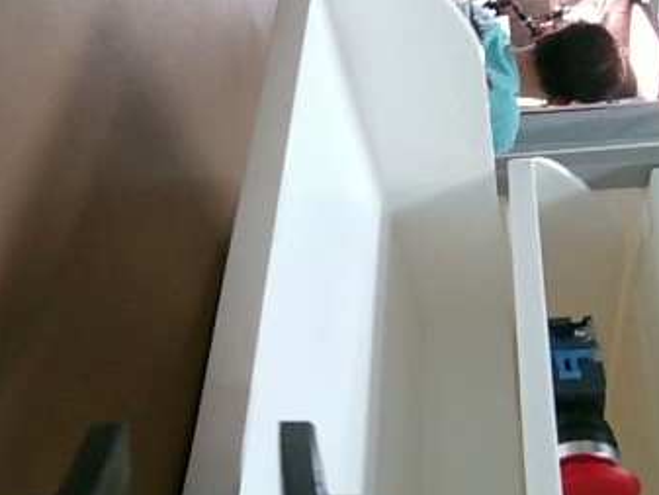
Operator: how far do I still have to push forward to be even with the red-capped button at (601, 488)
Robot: 122 mm
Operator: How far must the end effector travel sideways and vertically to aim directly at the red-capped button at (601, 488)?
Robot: Right 145 mm, down 69 mm
